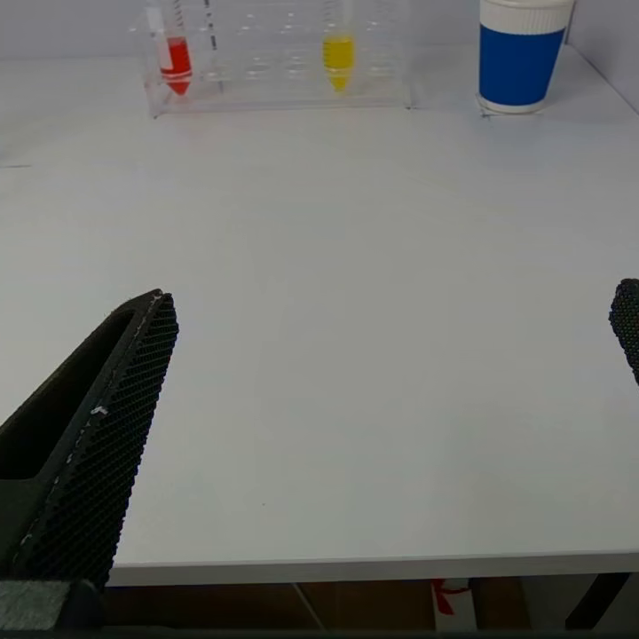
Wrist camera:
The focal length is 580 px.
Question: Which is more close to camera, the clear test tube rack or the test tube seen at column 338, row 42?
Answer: The test tube

